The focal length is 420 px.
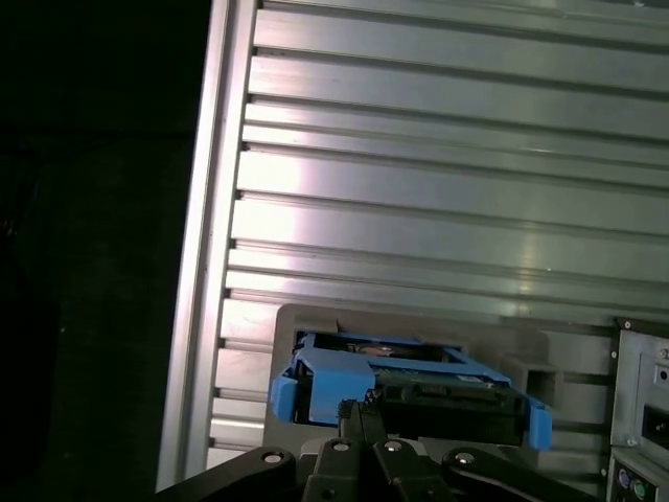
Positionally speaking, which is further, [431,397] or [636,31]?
[636,31]

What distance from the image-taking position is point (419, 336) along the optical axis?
30.4 centimetres

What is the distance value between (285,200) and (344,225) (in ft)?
0.169

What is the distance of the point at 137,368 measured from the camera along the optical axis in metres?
1.123

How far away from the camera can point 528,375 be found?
31.3 cm

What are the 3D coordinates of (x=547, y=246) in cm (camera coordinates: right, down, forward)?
(17.5, -0.9, 33.6)

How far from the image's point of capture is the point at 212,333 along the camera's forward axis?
0.330 meters

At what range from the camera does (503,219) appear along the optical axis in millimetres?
337

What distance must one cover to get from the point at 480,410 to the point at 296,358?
3.43 inches

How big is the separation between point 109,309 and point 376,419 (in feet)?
3.846

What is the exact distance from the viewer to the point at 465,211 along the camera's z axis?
0.336 metres

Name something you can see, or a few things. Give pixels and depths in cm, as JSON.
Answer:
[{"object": "disk", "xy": [418, 392], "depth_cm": 17.9}]

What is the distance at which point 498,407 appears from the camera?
7.02 inches

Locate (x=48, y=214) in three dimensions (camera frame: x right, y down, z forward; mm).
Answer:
(-790, -116, 1138)

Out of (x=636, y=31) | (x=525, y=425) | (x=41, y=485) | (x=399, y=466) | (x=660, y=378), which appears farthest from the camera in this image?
(x=41, y=485)

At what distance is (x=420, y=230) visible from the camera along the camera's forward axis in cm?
33.6

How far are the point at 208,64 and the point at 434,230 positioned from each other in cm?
22.8

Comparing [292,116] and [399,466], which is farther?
[292,116]
